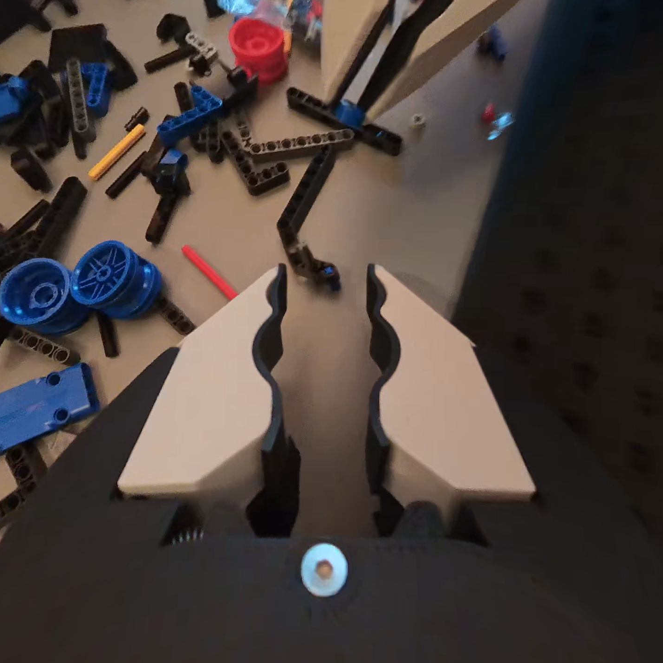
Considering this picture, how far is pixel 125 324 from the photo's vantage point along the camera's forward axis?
0.578 ft

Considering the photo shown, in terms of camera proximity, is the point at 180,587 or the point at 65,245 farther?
the point at 65,245

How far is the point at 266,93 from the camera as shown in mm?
210

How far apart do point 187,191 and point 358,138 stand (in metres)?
0.096

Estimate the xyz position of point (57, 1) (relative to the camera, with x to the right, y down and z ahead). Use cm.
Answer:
(-17.8, -21.5, 22.9)

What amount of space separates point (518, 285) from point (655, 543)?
0.100 m

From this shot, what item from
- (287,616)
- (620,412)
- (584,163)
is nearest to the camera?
(287,616)

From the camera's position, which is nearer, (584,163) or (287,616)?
(287,616)

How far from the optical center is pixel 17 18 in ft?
0.716

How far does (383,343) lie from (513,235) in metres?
0.103

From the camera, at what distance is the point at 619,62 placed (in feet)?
0.612

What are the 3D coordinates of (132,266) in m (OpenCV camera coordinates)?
(-0.084, -0.028, 0.155)

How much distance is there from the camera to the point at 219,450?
7.0 centimetres

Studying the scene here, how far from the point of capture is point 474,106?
20.5 cm

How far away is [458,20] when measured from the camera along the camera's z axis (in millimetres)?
93

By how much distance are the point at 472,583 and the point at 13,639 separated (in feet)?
0.189

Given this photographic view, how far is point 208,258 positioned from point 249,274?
23mm

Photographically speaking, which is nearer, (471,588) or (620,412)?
(471,588)

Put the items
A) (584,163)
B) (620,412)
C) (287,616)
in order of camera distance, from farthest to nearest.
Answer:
(584,163), (620,412), (287,616)

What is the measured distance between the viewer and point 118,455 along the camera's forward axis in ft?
0.226

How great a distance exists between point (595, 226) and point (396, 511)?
0.148 m

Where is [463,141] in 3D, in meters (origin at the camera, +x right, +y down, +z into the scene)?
(0.072, -0.104, 0.199)

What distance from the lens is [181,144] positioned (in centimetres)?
20.1
